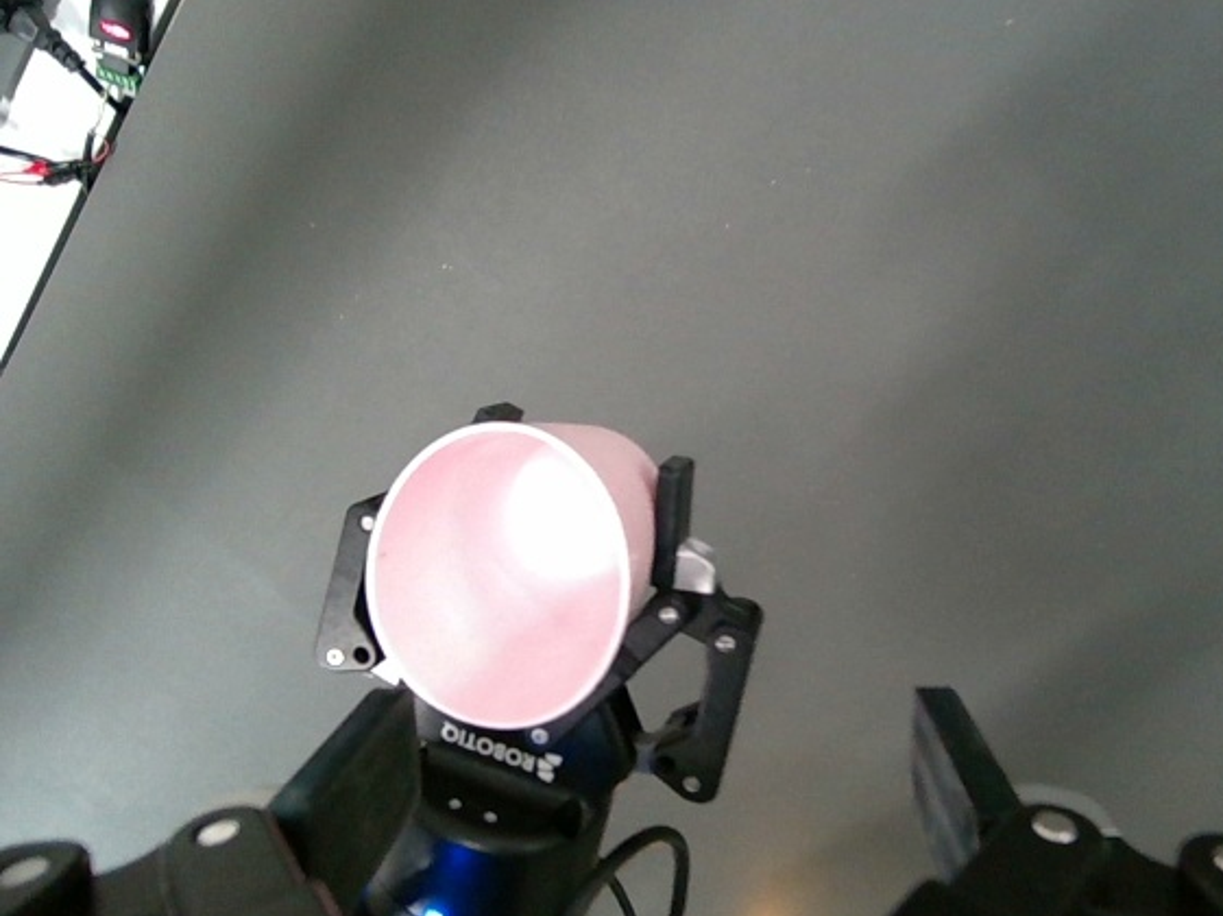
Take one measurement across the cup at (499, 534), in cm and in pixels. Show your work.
True size ≈ 8.1 cm
Edges: (499, 424), (499, 727)
Apparent size = 727 − 424 = 303 px
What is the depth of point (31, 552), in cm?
83.3
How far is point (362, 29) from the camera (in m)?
0.557
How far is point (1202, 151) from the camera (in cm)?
49.5
